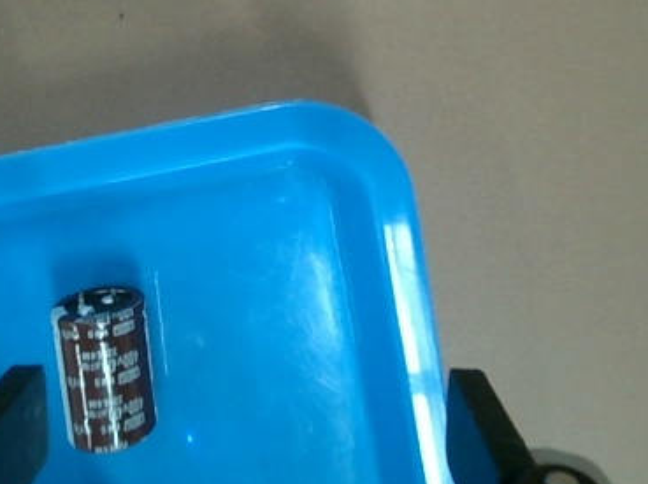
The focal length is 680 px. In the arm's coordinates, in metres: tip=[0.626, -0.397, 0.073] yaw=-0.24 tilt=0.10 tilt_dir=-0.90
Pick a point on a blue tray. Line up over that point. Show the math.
Blue tray: at (262, 223)
Going straight down, the gripper lands at: (243, 291)
Error right in the image ≈ 0.007 m
Error up in the image ≈ 0.024 m
Image right, in the arm's axes = (cos(yaw), sin(yaw)) = (cos(-0.24), sin(-0.24)) = (0.971, -0.238)
Image up, in the arm's axes = (-sin(yaw), cos(yaw)) = (0.238, 0.971)
Move = error right · image right + error up · image up = 0.007 · (0.971, -0.238) + 0.024 · (0.238, 0.971) = (0.013, 0.022) m
Goal = tip + move = (0.626, -0.397) + (0.013, 0.022) = (0.639, -0.375) m
Distance to move = √(0.013² + 0.022²) = 0.026 m
Lined up to begin with (within 0.02 m)? 0.026 ≥ 0.02, so no
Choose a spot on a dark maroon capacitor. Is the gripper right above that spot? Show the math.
Dark maroon capacitor: at (99, 323)
Going straight down, the gripper lands at: (243, 291)
Error right in the image ≈ -0.045 m
Error up in the image ≈ 0.002 m
Image right, in the arm's axes = (cos(yaw), sin(yaw)) = (cos(-0.24), sin(-0.24)) = (0.971, -0.238)
Image up, in the arm's axes = (-sin(yaw), cos(yaw)) = (0.238, 0.971)
Move = error right · image right + error up · image up = -0.045 · (0.971, -0.238) + 0.002 · (0.238, 0.971) = (-0.043, 0.013) m
Goal = tip + move = (0.626, -0.397) + (-0.043, 0.013) = (0.583, -0.384) m
Distance to move = √((-0.043)² + 0.013²) = 0.045 m
Lined up (within 0.02 m)? 0.045 ≥ 0.02, so no
